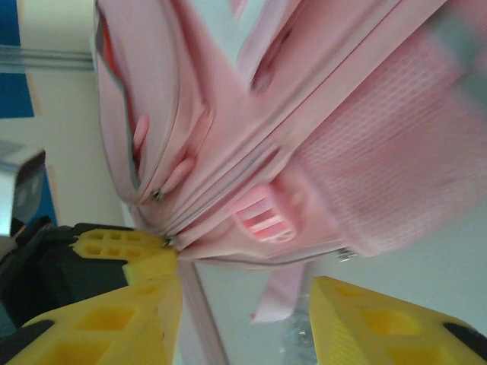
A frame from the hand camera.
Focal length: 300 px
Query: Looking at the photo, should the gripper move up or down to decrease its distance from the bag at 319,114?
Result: Up
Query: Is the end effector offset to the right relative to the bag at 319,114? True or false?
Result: False
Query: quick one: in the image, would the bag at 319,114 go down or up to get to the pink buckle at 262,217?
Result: Down
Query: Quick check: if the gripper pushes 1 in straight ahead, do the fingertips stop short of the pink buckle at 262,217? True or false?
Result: True
